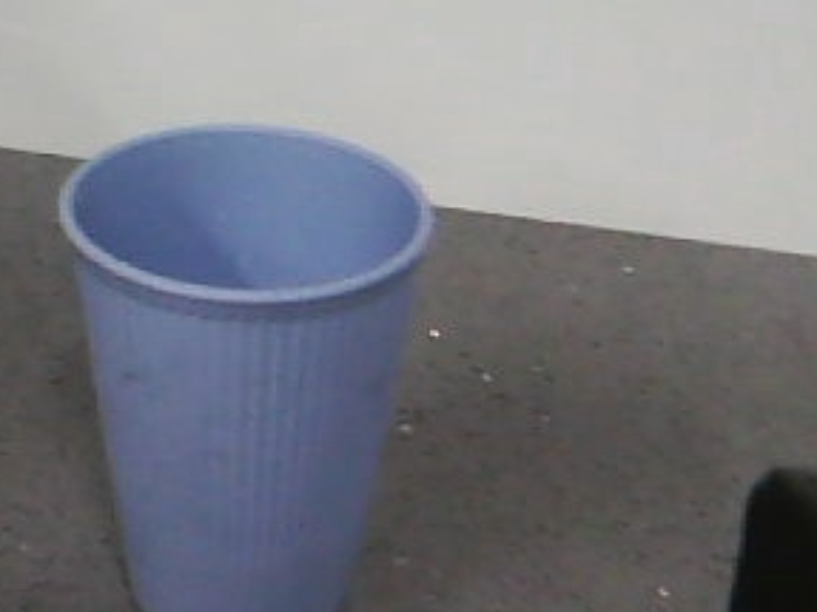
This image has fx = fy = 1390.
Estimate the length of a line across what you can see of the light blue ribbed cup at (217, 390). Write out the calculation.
Real span ≈ 6.7 cm
Edge pixels: (104, 412), (403, 355)
Span in the image = √((403 - 104)² + (412 - 355)²) = 304 px
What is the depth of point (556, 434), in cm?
41.7
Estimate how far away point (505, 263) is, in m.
0.500
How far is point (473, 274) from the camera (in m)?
0.494
